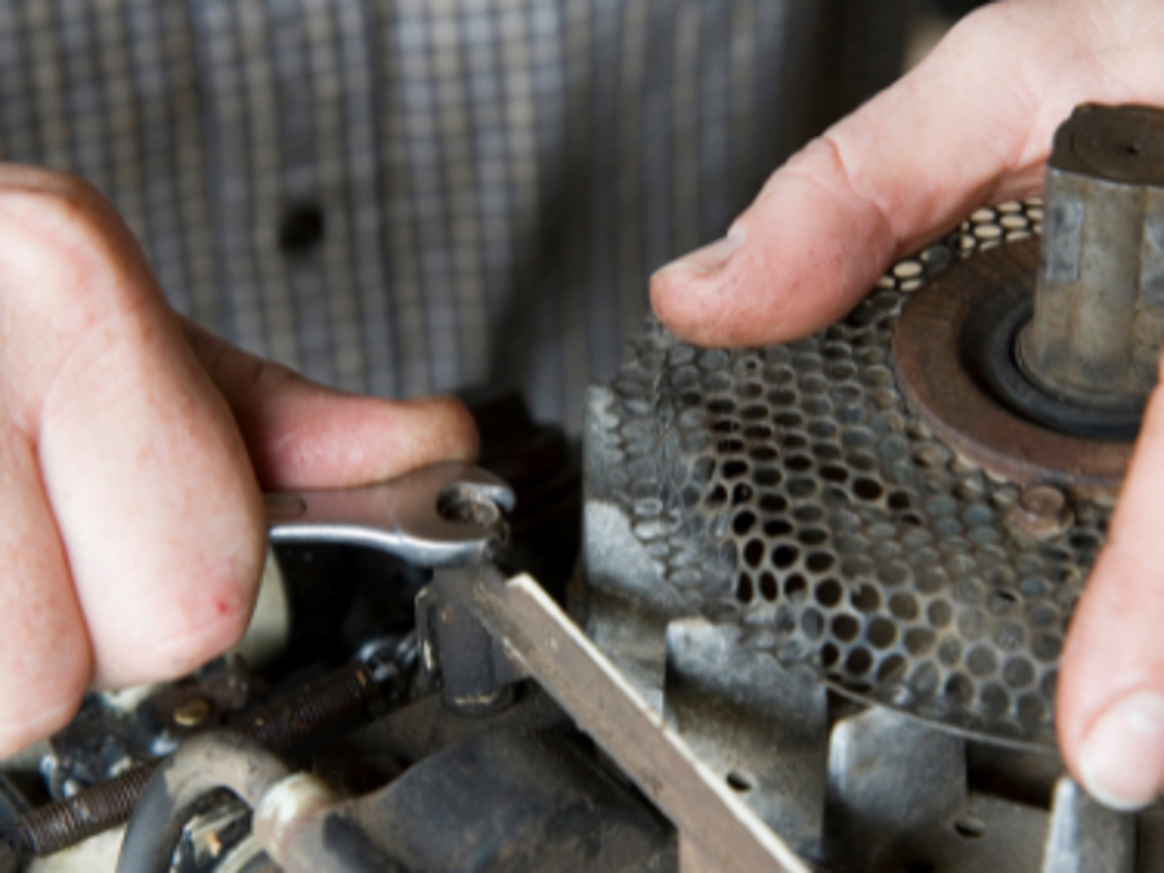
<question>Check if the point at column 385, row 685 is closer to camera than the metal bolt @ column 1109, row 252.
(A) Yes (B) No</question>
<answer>(B)</answer>
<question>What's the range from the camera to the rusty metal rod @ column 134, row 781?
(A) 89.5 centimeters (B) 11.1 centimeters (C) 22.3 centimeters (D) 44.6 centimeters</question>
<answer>(D)</answer>
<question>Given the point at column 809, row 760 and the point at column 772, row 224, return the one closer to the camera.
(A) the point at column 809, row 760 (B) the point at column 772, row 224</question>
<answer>(A)</answer>
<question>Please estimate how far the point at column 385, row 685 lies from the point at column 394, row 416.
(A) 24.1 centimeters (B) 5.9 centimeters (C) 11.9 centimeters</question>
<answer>(B)</answer>
